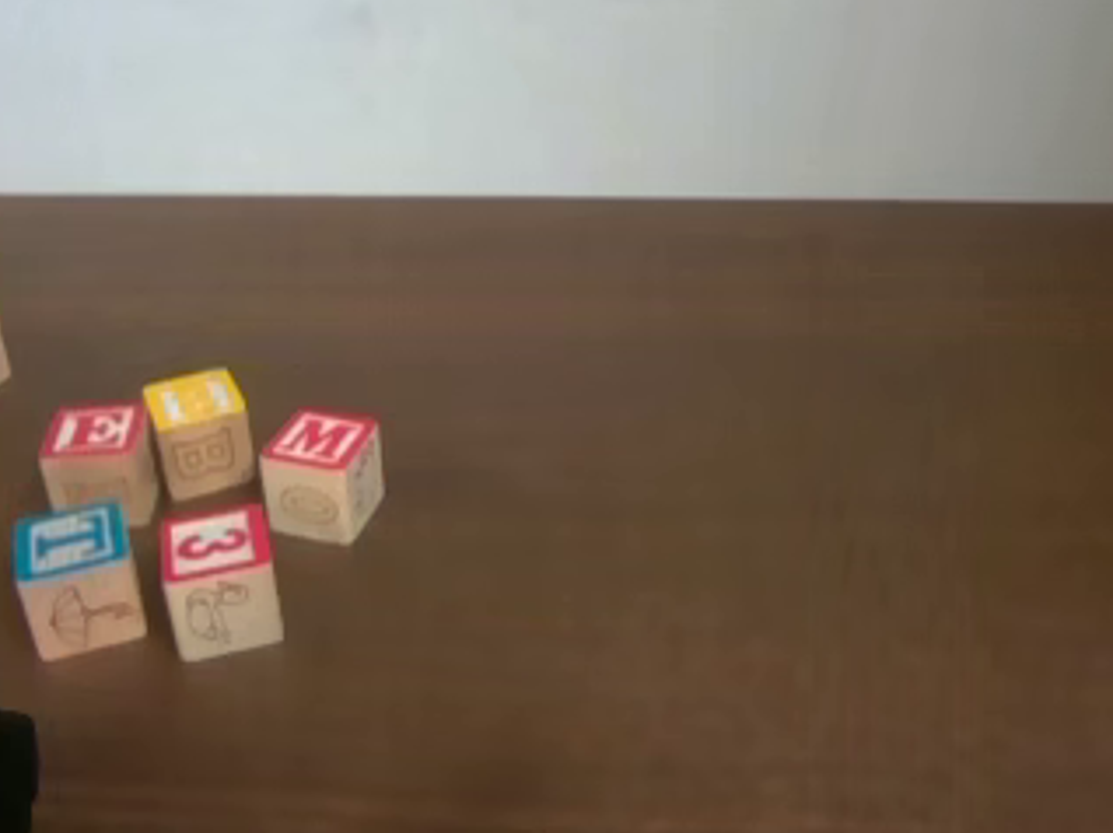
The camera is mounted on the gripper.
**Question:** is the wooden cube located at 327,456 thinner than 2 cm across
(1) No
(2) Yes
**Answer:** 1

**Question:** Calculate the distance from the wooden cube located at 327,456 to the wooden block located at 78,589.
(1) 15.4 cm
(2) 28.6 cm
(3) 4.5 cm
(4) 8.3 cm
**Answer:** 4

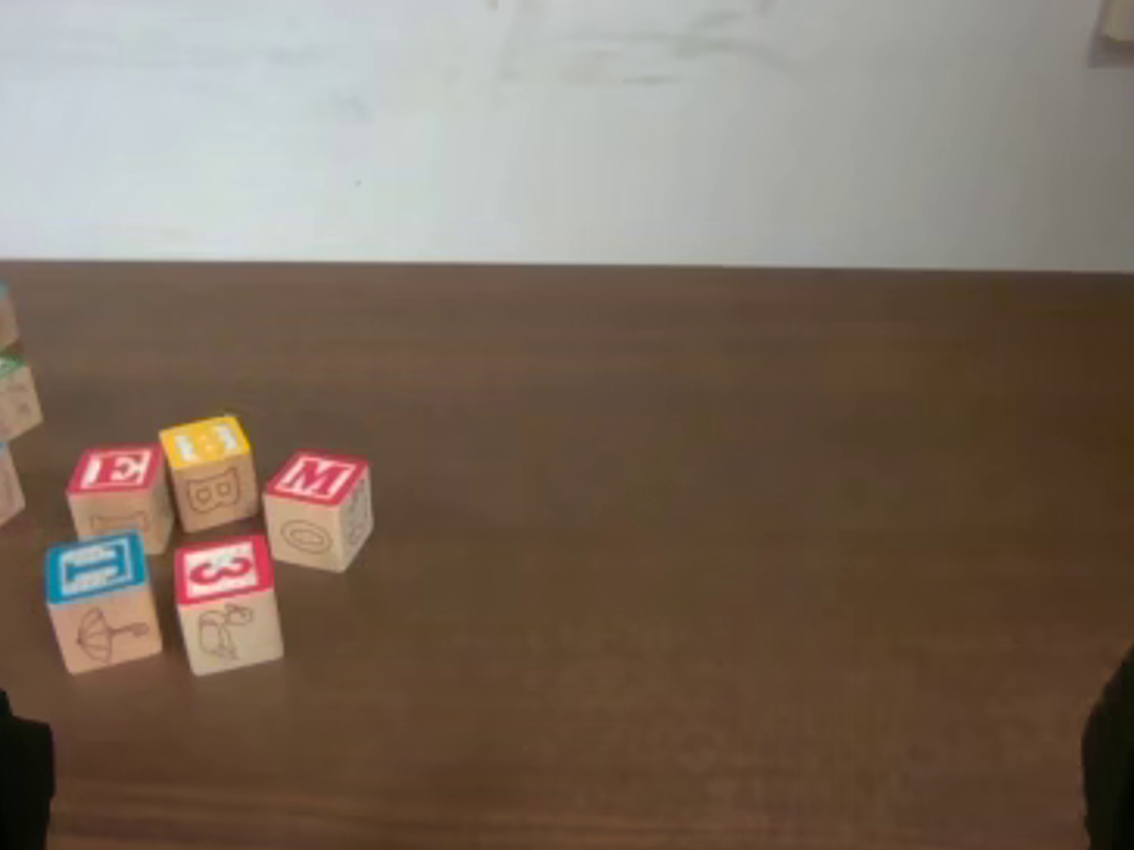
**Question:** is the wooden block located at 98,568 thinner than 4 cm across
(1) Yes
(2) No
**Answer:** 1

